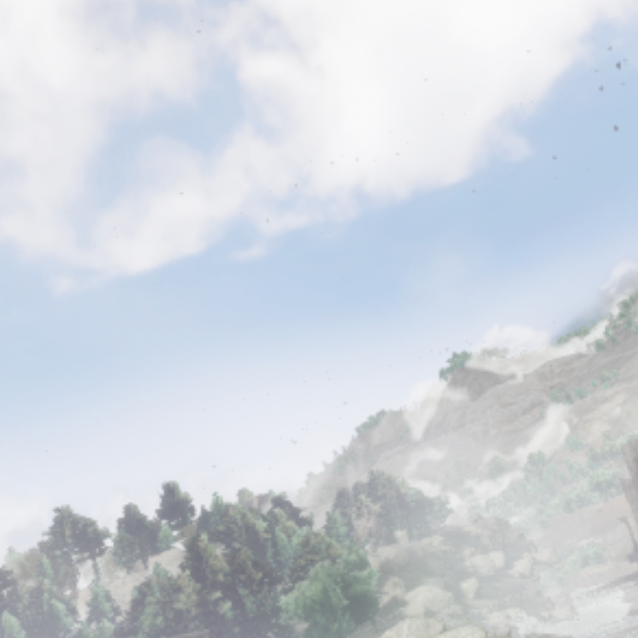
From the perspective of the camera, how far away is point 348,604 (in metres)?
64.0

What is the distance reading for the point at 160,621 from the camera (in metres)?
73.6

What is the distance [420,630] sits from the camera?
650cm

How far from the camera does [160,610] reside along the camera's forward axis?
7403cm

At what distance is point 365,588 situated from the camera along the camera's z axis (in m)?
65.0
